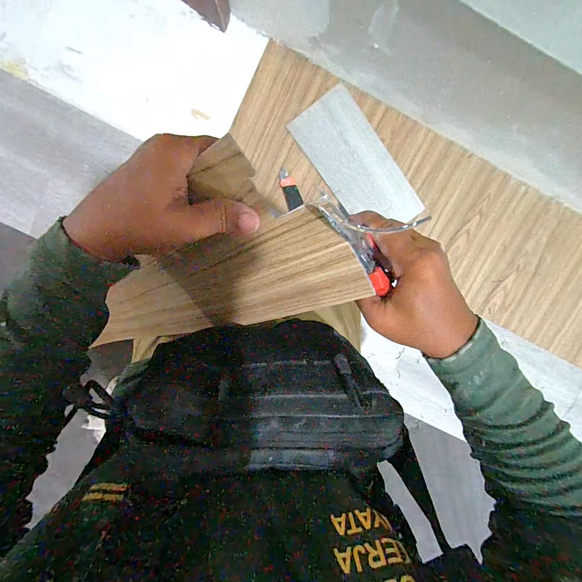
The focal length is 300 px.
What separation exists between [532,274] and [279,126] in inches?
26.64

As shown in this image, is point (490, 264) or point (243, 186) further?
point (490, 264)

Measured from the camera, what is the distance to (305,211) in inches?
8.30

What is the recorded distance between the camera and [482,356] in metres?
0.244

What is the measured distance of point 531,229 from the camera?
70.0 centimetres

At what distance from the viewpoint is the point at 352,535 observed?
208mm

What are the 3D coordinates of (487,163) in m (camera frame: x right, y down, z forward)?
(0.433, -0.281, 0.670)

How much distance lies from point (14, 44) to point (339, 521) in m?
1.005

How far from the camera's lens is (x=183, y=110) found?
0.667m

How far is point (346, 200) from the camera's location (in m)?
0.686

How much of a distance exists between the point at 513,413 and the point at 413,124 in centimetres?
61.7

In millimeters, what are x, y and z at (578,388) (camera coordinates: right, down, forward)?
(716, 242, 757)

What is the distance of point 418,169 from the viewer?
67.8 cm

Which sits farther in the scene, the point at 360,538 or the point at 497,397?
the point at 497,397

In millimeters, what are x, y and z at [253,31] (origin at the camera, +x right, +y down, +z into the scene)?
(-78, -543, 636)

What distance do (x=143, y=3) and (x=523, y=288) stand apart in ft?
3.409

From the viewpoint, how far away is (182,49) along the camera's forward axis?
64.3 cm

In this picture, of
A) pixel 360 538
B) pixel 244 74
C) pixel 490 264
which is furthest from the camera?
pixel 490 264

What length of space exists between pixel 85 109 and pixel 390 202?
69.9 cm

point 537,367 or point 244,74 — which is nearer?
point 244,74

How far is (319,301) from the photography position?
0.263m

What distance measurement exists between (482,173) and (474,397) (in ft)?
2.025

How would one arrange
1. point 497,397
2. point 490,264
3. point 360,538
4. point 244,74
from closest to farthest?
point 360,538 → point 497,397 → point 244,74 → point 490,264
